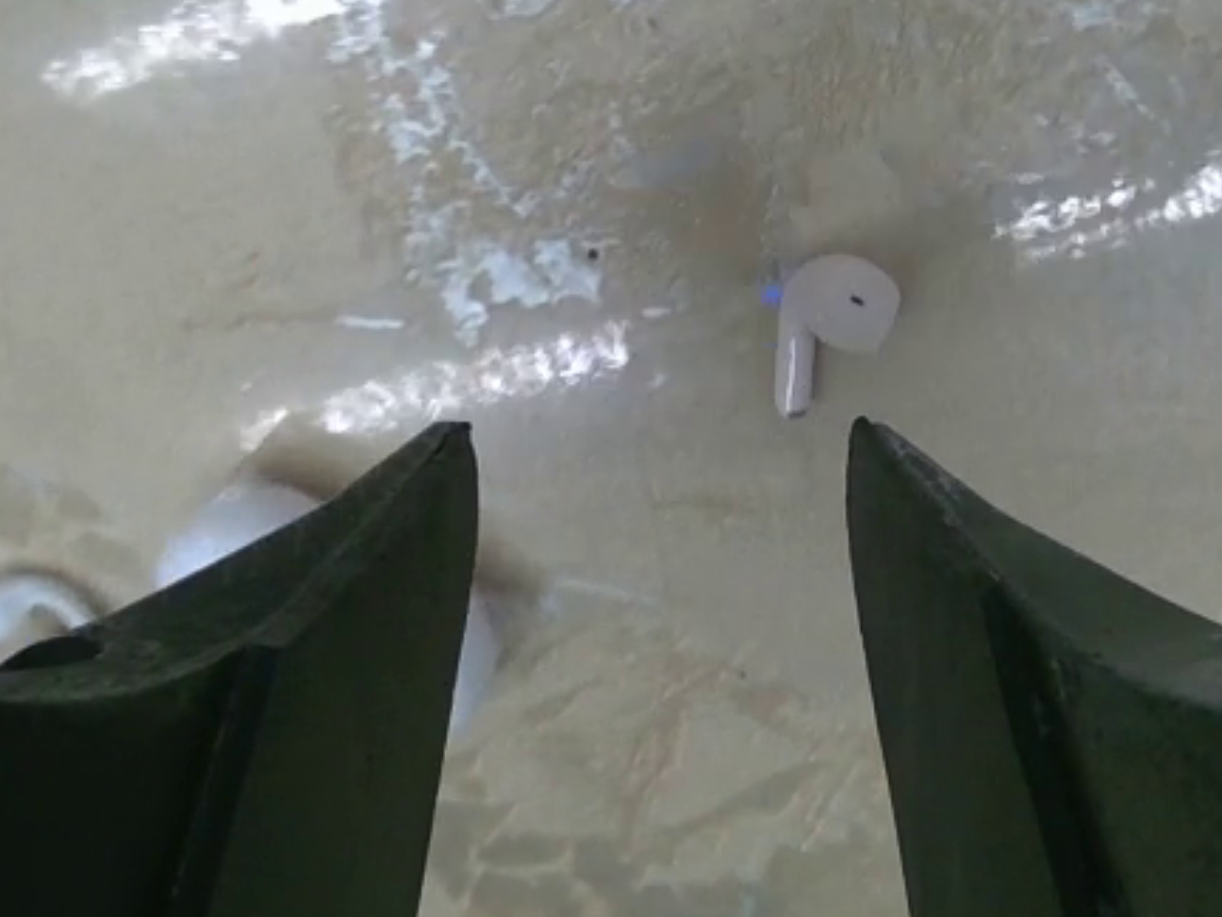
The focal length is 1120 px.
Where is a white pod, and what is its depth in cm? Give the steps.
Location: (838, 304)
Endpoints: (775, 364), (881, 270)
Size in the image = √((881 − 775)² + (364 − 270)²) = 142 px
Real size ≈ 2.4 cm
Distance from the camera = focal length × real size ÷ size in the image = 1120 × 2.4 ÷ 142 = 18.9 cm
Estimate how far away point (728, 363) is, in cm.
19.6
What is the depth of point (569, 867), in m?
0.242
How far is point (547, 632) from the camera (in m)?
0.222
